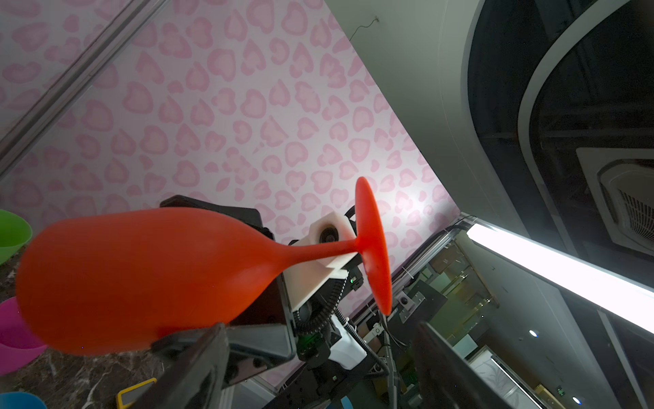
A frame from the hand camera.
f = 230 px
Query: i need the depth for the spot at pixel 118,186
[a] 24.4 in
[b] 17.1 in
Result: [a]
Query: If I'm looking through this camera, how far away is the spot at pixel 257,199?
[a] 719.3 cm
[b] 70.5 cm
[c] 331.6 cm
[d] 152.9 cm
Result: [b]
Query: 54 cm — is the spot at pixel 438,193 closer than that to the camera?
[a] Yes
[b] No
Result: [b]
